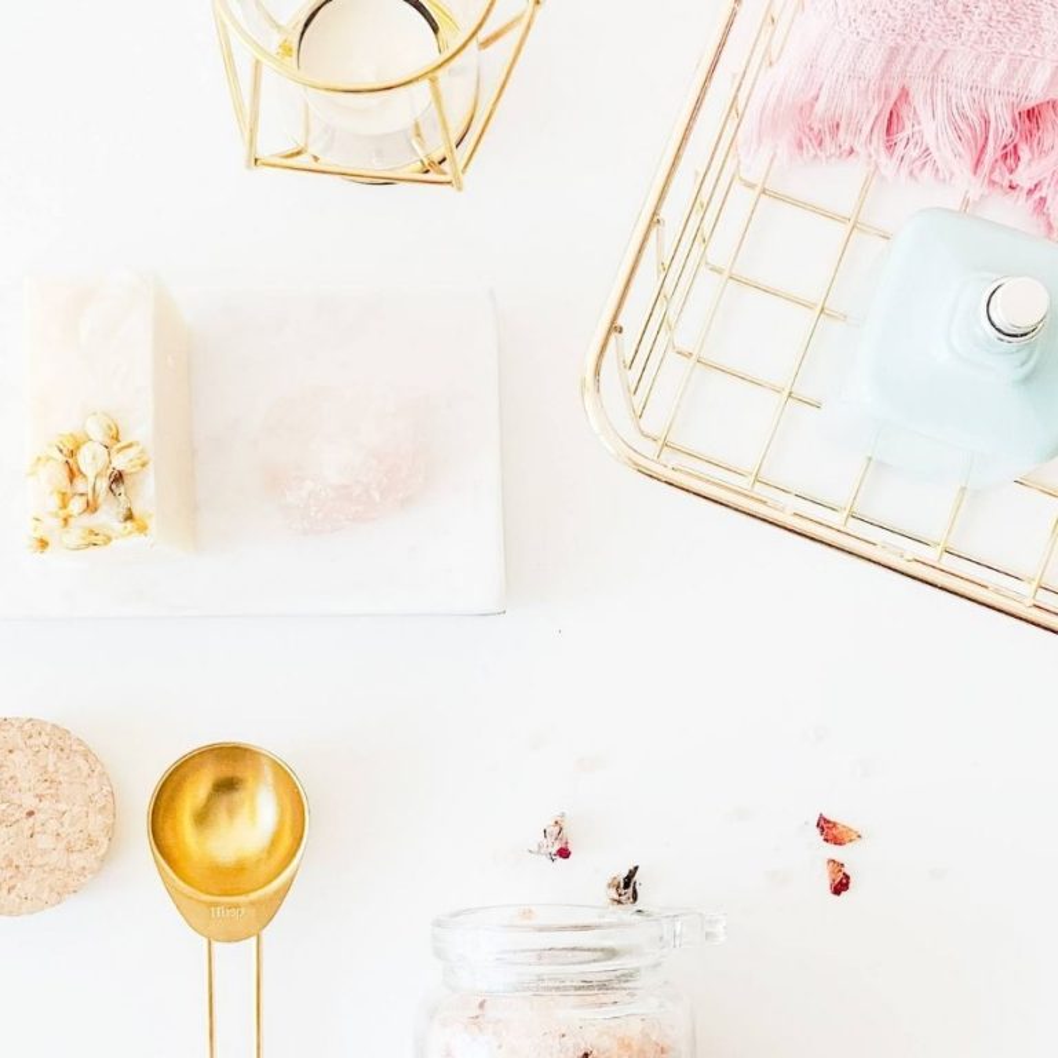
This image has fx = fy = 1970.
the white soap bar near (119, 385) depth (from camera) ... 51.9cm
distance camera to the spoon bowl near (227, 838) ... 56.3cm
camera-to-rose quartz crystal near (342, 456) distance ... 55.1cm
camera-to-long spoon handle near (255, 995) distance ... 56.2cm
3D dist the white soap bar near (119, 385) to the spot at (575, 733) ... 16.6cm
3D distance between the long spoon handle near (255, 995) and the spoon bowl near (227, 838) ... 4.5cm
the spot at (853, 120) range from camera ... 50.8cm
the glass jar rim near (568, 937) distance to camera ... 50.5cm
